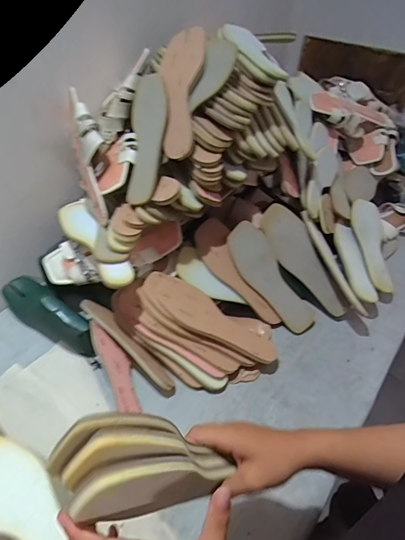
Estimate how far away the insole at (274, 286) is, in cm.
68.5
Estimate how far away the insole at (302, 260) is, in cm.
71.5
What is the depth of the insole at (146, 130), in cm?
60.6
